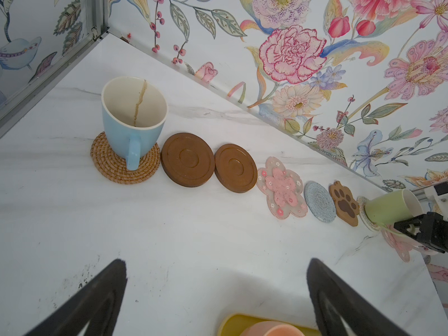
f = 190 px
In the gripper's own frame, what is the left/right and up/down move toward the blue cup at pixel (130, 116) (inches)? Translate 5.5 inches left and 0.5 inches up.
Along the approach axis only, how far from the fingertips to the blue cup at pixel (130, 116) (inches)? Roughly 10.1 inches ahead of the tips.
